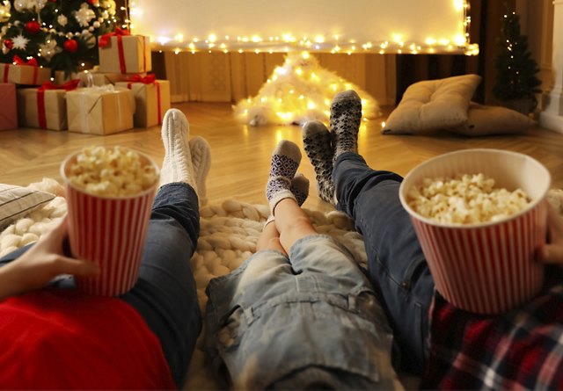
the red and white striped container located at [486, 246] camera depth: 118.8 cm
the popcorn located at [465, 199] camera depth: 123.2 cm
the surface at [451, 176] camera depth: 128.3 cm
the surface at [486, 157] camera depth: 126.9 cm
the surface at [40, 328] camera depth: 121.0 cm
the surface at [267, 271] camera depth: 139.4 cm
